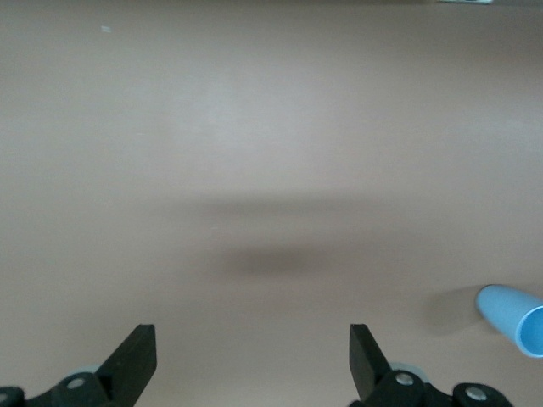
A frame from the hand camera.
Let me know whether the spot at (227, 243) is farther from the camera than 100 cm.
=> No.
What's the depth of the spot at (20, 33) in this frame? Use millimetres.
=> ~443 mm.
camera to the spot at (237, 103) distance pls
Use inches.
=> ~18.7 in.
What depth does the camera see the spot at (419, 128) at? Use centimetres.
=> ~49.7 cm.
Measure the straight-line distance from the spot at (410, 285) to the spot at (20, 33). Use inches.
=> ~26.9 in.
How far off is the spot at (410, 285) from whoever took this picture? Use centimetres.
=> ~54.4 cm.
